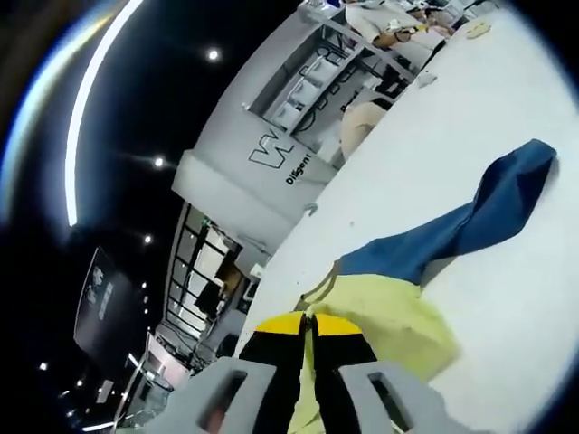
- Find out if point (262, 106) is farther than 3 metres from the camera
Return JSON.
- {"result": false}
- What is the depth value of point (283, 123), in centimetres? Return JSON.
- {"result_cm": 184.5}
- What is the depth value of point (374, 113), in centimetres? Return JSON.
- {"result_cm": 107.0}
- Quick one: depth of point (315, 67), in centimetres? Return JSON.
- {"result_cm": 149.4}
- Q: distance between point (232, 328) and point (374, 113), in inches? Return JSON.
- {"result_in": 106.1}
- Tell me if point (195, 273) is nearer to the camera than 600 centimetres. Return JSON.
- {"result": true}
